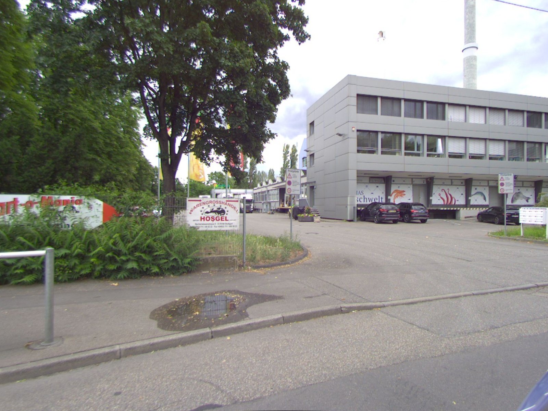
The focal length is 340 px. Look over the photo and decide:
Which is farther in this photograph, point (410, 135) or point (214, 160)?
point (410, 135)

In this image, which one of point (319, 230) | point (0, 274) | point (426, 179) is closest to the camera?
point (0, 274)

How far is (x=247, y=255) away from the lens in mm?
8985

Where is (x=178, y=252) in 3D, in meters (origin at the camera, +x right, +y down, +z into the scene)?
(-1.98, 0.94, 7.16)

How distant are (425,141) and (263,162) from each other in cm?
2520

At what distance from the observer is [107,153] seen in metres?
30.8

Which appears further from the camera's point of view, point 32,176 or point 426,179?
point 426,179

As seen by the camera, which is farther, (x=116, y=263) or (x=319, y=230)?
(x=319, y=230)

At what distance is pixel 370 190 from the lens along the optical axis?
109 feet

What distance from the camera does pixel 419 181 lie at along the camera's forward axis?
114 ft

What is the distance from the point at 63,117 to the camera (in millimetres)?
26298

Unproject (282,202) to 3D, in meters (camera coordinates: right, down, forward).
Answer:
(1.62, -0.55, 61.20)

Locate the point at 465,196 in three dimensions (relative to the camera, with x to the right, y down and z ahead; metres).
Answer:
(20.66, -0.95, 35.89)

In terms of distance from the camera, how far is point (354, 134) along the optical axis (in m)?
29.6

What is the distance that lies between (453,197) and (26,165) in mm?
37190

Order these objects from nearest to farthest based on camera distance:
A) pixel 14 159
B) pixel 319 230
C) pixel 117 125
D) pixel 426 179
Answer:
pixel 14 159 → pixel 319 230 → pixel 117 125 → pixel 426 179

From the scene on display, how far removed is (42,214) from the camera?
20.5 ft

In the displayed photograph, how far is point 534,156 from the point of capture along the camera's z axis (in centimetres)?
3472

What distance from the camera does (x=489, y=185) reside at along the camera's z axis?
36.6m

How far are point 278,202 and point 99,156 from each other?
36588mm

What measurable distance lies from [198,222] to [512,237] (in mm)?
14982

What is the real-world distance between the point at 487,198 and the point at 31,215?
135ft

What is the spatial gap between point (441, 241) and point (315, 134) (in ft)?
82.1
